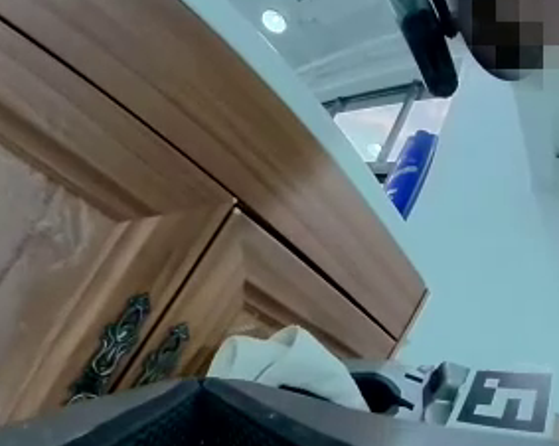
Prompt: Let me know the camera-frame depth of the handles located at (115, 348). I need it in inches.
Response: It's 5.9 in away.

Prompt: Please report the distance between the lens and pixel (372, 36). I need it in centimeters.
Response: Pixel (372, 36) sits about 488.5 cm away.

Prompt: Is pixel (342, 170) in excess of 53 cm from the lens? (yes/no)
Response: no

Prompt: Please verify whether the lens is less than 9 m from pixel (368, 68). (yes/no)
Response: yes

